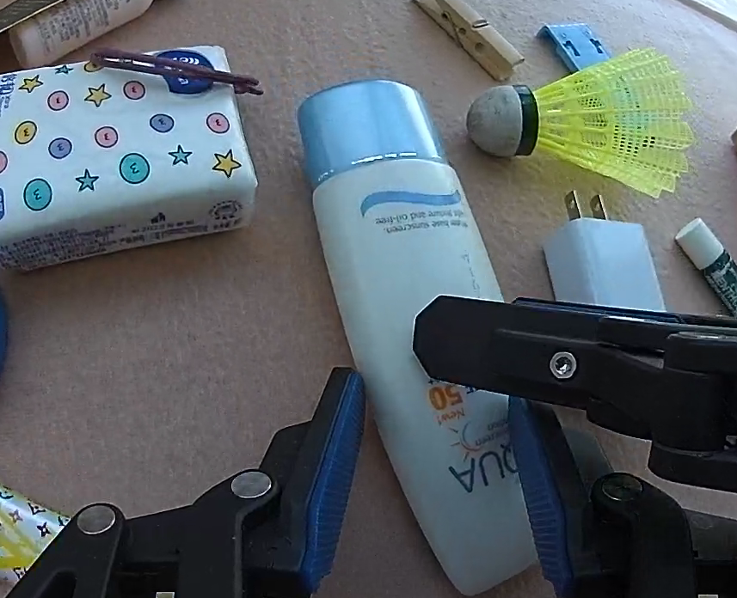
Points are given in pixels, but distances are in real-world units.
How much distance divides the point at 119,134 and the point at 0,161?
0.106 feet

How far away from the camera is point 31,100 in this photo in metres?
0.11

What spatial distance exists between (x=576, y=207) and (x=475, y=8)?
116mm

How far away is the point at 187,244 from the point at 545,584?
14.1cm

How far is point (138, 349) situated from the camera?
5.00 inches

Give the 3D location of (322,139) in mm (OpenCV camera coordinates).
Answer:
(-13, -43, 141)

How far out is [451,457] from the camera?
0.383 ft

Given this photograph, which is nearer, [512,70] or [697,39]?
[512,70]

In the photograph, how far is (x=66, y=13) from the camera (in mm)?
134

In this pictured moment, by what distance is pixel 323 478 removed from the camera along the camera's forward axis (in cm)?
8.6

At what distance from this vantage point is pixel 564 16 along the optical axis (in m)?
0.25

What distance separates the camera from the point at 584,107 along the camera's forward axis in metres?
0.17

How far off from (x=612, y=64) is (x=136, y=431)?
0.20 m

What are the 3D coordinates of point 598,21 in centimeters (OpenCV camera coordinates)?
(13.3, -16.2, 25.7)

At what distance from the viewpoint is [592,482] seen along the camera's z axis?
81mm

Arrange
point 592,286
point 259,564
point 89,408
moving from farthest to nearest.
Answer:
point 592,286
point 89,408
point 259,564

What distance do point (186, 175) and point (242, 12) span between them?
100mm

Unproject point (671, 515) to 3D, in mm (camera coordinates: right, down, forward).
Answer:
(45, 35, 67)

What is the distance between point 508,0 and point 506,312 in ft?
0.69

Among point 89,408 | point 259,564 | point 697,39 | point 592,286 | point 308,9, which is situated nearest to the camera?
point 259,564

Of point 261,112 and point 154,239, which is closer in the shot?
point 154,239

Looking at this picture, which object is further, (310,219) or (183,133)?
(310,219)

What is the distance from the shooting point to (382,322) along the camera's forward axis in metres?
0.12
